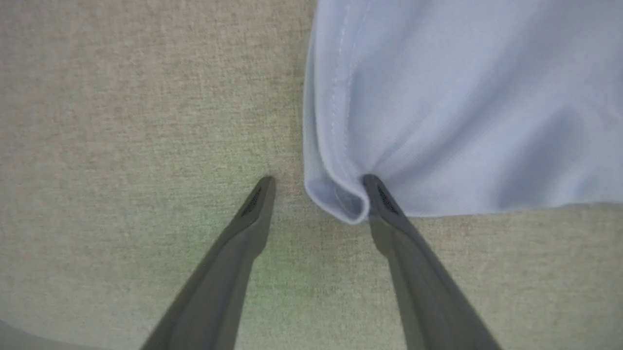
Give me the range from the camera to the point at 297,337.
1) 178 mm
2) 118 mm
2) 118 mm
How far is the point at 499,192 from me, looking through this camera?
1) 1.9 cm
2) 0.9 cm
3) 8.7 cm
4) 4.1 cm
3) 8.7 cm
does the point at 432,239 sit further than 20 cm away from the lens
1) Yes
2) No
2) No
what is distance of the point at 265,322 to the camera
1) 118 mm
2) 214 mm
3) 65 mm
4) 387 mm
1) 118 mm
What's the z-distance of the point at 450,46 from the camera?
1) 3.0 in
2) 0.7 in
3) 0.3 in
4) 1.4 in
1) 3.0 in
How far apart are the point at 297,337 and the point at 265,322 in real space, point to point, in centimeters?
1.8 cm.
